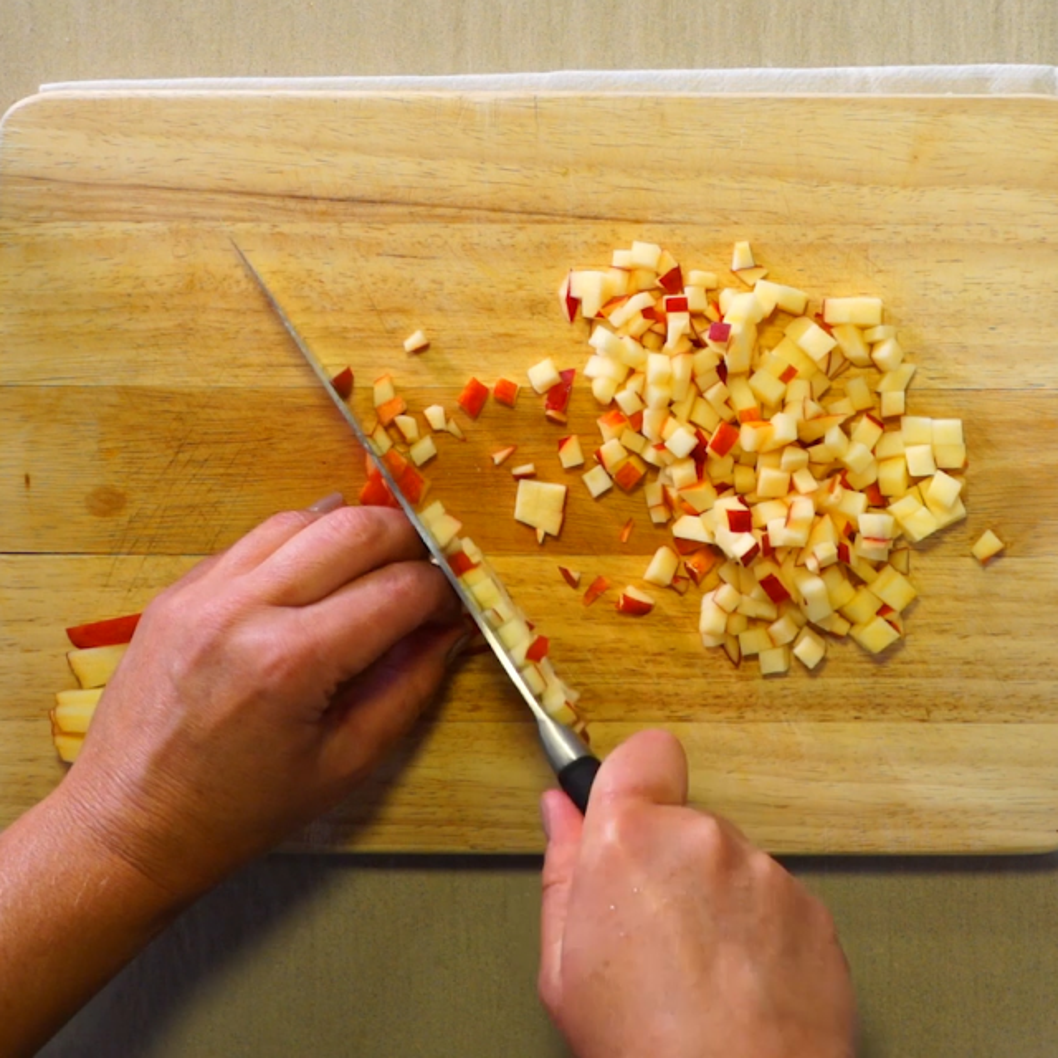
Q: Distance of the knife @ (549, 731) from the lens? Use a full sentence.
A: The estimated depth of the knife @ (549, 731) from the camera is 502 millimetres.
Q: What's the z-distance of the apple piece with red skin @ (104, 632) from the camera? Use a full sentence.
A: The depth of the apple piece with red skin @ (104, 632) is 547 millimetres.
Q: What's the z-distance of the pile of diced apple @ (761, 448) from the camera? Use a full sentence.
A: The camera is separated from the pile of diced apple @ (761, 448) by 540 millimetres.
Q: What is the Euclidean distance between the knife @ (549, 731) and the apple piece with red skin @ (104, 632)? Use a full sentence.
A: The distance separating the knife @ (549, 731) and the apple piece with red skin @ (104, 632) is roughly 173 millimetres.
